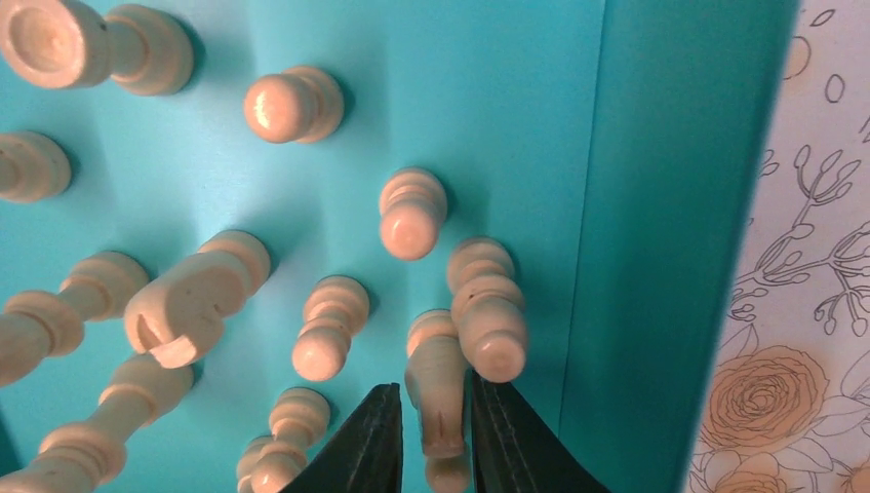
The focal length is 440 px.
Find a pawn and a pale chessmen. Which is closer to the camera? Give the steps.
Pawn: pixel (337, 305), depth ≈ 10.3 cm
Pale chessmen: pixel (180, 308), depth ≈ 7.7 cm
Depths: 7.7 < 10.3
Closer to the camera: pale chessmen
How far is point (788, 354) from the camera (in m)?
0.125
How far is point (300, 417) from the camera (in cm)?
11.6
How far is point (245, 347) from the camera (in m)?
0.118
